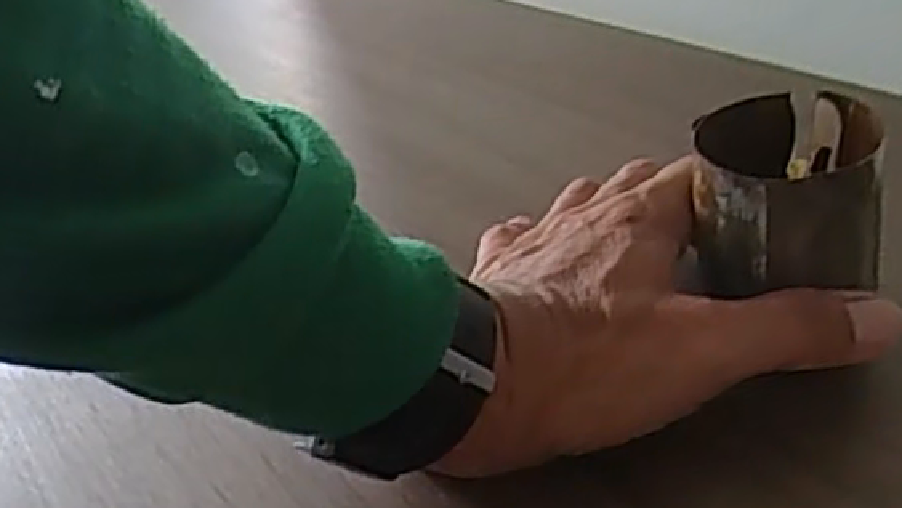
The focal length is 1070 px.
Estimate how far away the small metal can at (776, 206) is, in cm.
33.5
